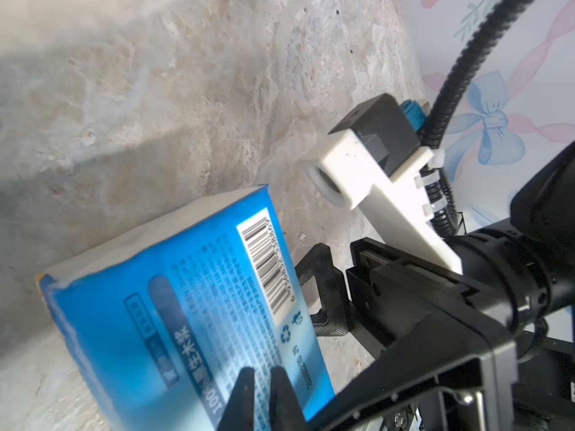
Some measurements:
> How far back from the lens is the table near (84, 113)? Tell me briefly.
Depth: 132mm.
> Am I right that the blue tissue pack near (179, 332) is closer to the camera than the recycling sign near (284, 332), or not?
Yes.
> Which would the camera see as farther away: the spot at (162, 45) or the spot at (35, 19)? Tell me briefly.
Probably the spot at (162, 45).
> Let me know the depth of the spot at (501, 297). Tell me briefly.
Somewhere near 125mm.
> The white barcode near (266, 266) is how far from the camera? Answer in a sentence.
It's roughly 123mm from the lens.
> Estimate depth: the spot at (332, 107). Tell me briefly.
Looks like 284mm.
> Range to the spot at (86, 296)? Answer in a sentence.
I'd estimate 76mm.
